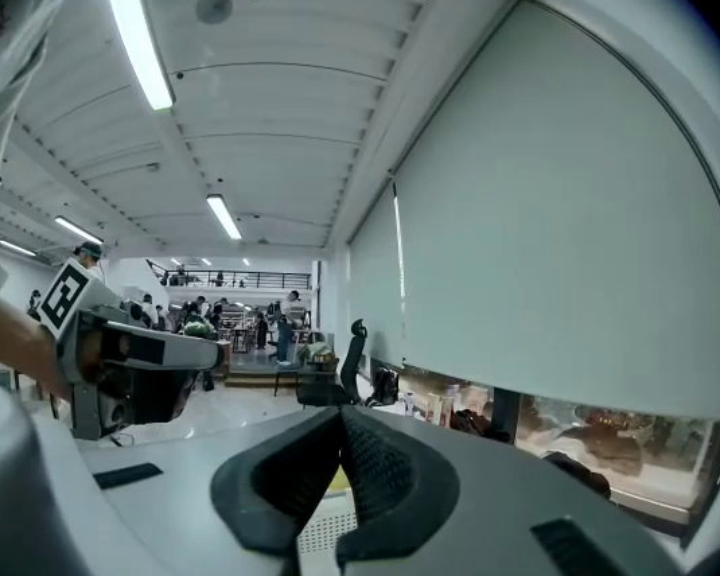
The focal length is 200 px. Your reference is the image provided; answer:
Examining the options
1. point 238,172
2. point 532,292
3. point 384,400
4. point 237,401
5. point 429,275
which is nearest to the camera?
point 532,292

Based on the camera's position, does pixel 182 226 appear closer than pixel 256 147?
No

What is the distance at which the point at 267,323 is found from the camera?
15.215ft

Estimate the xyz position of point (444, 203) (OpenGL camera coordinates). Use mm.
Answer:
(527, 524, -1194)

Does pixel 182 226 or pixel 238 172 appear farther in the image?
pixel 182 226

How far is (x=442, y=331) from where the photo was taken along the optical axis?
3.843ft

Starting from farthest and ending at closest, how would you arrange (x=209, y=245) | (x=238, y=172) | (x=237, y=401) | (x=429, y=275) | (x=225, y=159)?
(x=209, y=245) > (x=237, y=401) > (x=238, y=172) > (x=225, y=159) > (x=429, y=275)

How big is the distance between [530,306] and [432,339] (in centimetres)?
66.6

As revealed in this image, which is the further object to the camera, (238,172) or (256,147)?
(238,172)

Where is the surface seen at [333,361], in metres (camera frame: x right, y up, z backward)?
(-0.350, -0.969, -2.557)

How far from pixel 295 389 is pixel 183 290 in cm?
426.0

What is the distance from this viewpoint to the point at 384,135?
1560mm

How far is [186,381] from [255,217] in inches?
139.38

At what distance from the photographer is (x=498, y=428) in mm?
713

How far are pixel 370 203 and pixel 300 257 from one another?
2257mm

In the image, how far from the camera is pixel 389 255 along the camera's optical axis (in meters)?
1.943

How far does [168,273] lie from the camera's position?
4.343m

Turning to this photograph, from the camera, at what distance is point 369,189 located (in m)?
2.226

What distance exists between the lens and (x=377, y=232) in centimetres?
226.7

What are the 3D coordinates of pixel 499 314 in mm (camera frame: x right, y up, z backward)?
(616, -105, -804)

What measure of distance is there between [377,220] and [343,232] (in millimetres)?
1059

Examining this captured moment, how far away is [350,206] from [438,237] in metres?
1.643

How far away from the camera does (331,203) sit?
2.935 m
